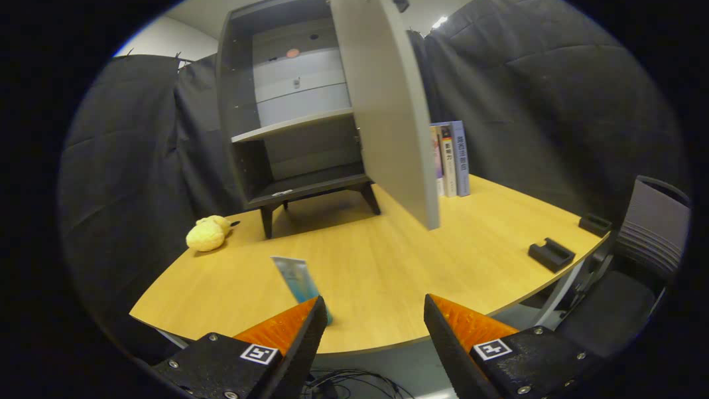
Measured from the camera, the closer of the spot at pixel column 234, row 91 and the dark grey cabinet at column 291, row 140 is the spot at pixel column 234, row 91.
Going straight from the dark grey cabinet at column 291, row 140 to the yellow plush toy at column 208, row 233 covers 46.9 centimeters.
The difference in camera distance, the spot at pixel column 293, row 71 minus the spot at pixel column 426, row 238, is 26.3 centimeters.
From where the picture was taken, the yellow plush toy at column 208, row 233 is about 55.4 centimeters away.
The wooden table at column 398, row 253 and the spot at pixel column 234, row 91 are 68.2 centimeters apart.
The wooden table at column 398, row 253 lies at roughly 39.1 centimeters from the camera.
